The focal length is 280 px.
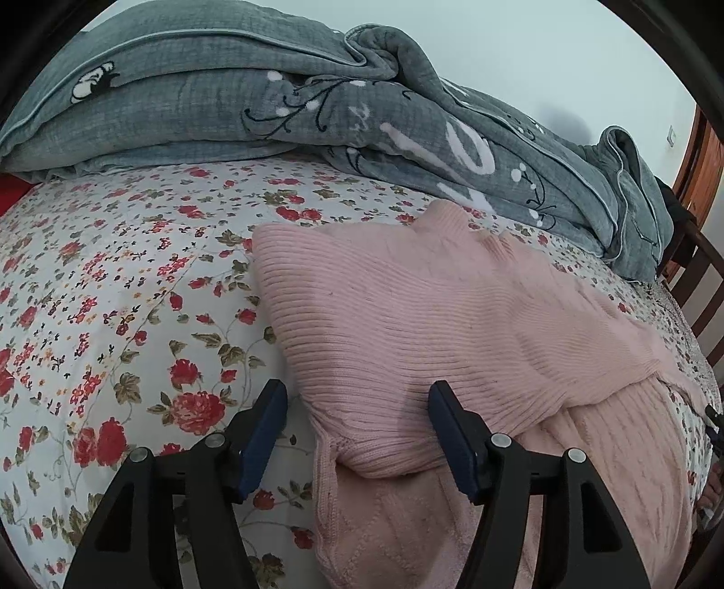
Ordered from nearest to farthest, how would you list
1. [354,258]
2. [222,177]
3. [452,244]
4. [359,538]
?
[359,538] < [354,258] < [452,244] < [222,177]

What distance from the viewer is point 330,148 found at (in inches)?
12.67

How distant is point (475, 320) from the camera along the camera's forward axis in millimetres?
151

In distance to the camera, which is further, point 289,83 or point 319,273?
point 289,83

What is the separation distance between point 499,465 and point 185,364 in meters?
0.124

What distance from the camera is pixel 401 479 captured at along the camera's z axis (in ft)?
0.290

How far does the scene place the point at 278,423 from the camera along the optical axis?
0.095 meters

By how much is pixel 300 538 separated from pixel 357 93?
1.233 ft

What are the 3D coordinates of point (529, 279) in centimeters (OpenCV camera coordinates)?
(16.7, -3.4, 23.2)

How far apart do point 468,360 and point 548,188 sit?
409mm

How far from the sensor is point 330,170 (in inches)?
12.84

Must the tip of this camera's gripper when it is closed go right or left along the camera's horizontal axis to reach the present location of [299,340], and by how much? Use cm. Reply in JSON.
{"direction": "left", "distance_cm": 2.3}

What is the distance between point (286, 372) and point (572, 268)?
1.388ft

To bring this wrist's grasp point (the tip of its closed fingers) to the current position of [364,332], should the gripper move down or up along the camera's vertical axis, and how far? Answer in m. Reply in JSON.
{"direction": "up", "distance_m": 0.027}

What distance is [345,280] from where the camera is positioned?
13.4 centimetres

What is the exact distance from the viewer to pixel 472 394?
114mm

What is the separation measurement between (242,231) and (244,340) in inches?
4.02

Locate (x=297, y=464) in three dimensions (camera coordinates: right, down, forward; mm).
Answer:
(-22, 55, 91)

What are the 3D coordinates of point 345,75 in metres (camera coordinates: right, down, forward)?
(-0.014, -0.297, 0.251)

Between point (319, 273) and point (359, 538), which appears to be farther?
point (319, 273)

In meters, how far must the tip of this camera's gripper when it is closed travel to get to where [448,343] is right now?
0.050

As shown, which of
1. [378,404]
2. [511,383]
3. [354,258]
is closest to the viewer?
[378,404]

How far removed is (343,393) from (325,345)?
2.0 cm

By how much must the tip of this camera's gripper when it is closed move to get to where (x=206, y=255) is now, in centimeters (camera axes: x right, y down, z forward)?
(-9.6, -7.2, 2.5)

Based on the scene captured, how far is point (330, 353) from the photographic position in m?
0.105

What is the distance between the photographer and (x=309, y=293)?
0.390 feet

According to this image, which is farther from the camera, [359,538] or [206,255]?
[206,255]
